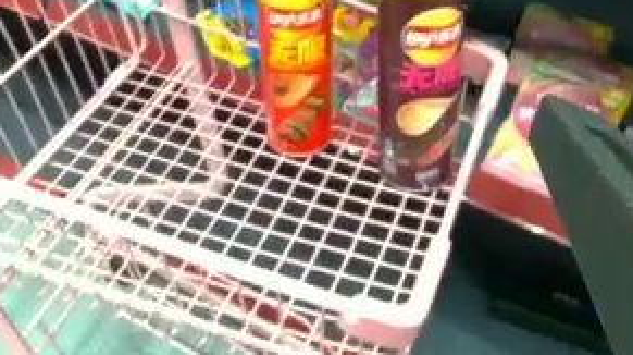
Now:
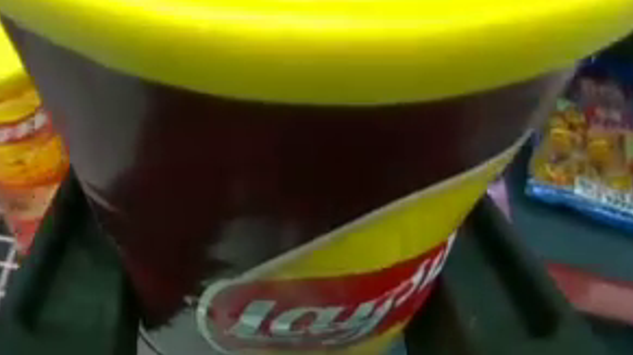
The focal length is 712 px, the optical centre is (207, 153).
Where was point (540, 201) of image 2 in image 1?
out of view
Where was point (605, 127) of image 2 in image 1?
out of view
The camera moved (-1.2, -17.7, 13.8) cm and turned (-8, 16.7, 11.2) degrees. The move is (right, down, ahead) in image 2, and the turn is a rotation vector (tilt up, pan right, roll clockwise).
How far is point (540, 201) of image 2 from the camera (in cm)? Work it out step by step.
Match in image 1: out of view, so can't triangulate
Depth ≈ 71.5 cm
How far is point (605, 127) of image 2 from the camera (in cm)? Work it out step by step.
Match in image 1: out of view, so can't triangulate
Depth ≈ 76.1 cm
